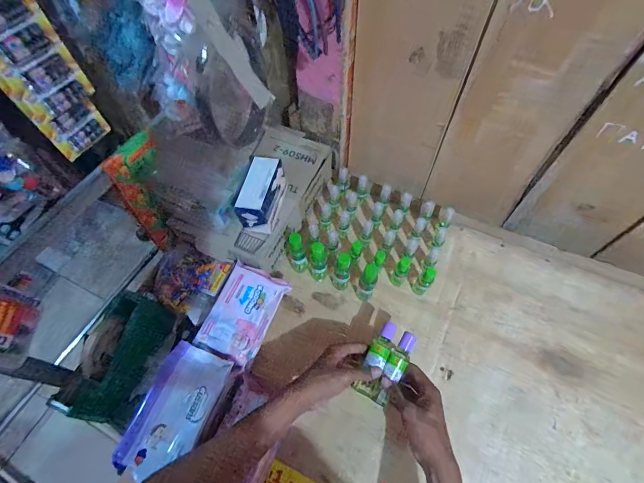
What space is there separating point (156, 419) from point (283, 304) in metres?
0.272

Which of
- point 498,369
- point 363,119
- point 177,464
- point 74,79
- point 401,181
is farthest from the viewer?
point 401,181

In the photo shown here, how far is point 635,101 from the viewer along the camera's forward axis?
0.499 m

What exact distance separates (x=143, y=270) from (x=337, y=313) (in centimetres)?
36.3

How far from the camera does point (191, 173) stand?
2.108 feet

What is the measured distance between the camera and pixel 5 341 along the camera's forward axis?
0.295 m

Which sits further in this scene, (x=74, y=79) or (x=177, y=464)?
(x=177, y=464)

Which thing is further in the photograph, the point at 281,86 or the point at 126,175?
the point at 281,86

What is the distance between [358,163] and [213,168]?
33.4 centimetres

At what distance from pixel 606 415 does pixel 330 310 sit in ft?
1.565

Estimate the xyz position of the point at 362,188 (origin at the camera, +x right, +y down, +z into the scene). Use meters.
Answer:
(0.083, -0.111, 0.734)

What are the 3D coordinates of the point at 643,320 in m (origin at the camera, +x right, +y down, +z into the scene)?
(0.577, 0.141, 0.635)

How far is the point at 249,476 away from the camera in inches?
19.46

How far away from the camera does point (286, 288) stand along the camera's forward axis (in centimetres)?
63.4

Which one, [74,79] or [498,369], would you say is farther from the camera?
[498,369]

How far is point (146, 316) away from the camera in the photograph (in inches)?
23.15

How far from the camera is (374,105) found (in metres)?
0.694

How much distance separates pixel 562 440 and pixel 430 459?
0.267 meters

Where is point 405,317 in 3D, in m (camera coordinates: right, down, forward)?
(0.153, 0.140, 0.653)

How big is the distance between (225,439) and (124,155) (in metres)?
0.424

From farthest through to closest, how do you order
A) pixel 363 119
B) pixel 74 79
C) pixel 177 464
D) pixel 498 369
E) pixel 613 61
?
pixel 363 119, pixel 498 369, pixel 613 61, pixel 177 464, pixel 74 79

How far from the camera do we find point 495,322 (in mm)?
651

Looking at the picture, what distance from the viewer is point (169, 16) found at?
0.358 meters
